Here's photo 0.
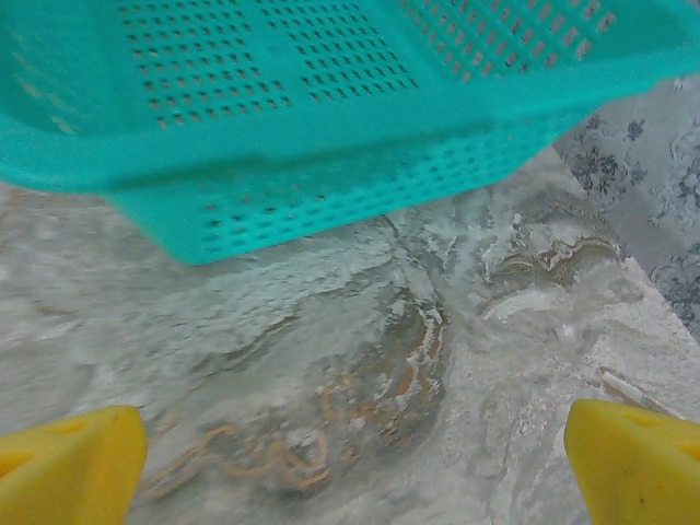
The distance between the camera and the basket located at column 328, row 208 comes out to 0.183 meters.
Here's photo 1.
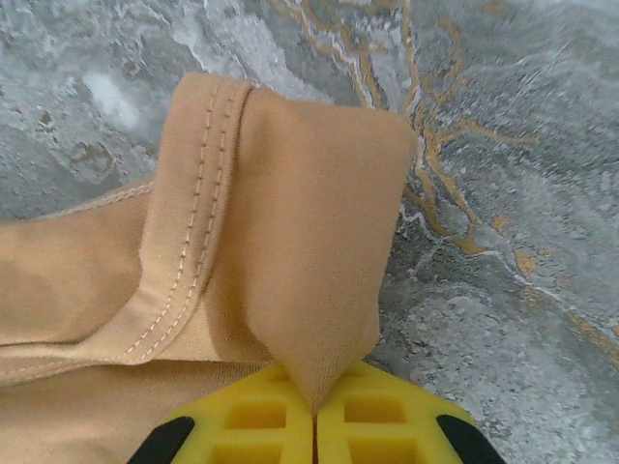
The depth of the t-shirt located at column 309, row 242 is 0.070 meters.
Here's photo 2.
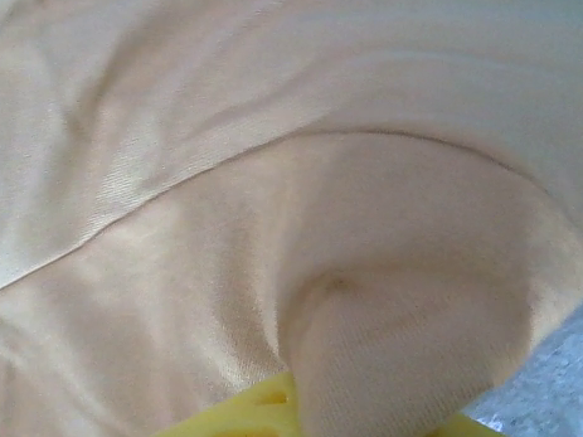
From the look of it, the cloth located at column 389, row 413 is 0.065 meters from the camera.
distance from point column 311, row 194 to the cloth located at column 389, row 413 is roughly 0.069 meters
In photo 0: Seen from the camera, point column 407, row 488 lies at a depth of 0.161 meters.
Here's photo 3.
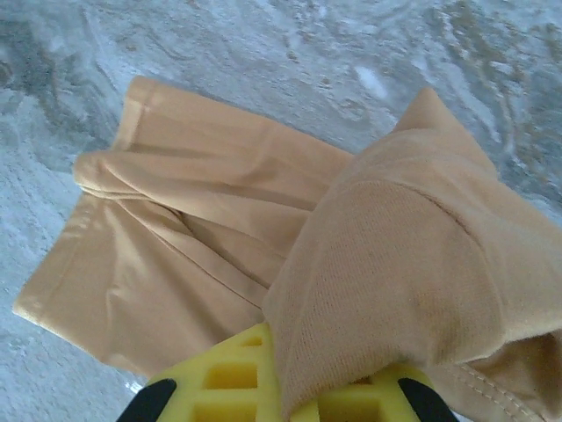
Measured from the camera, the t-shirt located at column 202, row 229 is 0.246 meters away.
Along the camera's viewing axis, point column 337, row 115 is 0.257 meters out.
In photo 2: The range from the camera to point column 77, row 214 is 0.138 meters.
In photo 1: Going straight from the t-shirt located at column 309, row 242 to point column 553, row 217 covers 0.076 meters.
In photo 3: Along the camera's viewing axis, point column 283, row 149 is 0.255 meters out.
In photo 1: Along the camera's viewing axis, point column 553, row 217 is 0.103 meters out.
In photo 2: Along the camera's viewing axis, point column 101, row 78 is 0.132 meters out.
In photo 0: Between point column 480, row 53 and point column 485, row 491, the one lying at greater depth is point column 480, row 53.
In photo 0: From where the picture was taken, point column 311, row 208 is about 0.176 meters away.
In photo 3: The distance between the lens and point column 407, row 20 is 0.264 meters.
